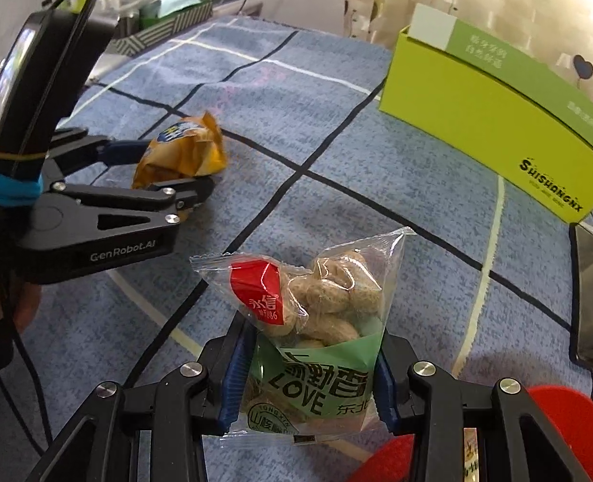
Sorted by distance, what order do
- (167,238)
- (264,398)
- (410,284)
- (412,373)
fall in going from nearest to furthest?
(412,373) < (264,398) < (167,238) < (410,284)

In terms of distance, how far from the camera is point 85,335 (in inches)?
6.22

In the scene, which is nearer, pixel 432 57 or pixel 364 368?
pixel 364 368

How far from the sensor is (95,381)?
0.143 metres

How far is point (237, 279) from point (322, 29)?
0.695 metres

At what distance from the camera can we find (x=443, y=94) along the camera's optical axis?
0.737 feet

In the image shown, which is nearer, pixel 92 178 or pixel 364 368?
pixel 364 368

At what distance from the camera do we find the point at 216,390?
71mm

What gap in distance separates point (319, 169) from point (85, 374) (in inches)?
9.24

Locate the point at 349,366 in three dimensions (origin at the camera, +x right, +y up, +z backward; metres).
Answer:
(0.016, -0.039, -0.085)

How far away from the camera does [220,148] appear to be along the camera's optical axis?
0.594 feet

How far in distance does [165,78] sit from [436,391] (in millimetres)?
405

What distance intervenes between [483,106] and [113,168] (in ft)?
1.134

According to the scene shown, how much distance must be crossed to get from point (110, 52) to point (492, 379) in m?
0.708

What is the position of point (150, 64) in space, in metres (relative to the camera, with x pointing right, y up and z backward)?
(-0.215, 0.254, -0.334)

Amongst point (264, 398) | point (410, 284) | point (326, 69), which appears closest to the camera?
point (264, 398)

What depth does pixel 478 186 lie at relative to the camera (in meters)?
0.234

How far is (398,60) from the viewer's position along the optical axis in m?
0.227

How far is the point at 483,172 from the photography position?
0.245m

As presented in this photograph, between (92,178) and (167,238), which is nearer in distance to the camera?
(167,238)

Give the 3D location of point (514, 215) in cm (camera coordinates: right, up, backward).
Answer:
(20.2, 2.3, -21.9)

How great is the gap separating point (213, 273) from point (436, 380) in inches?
3.10

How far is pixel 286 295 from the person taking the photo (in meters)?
0.095
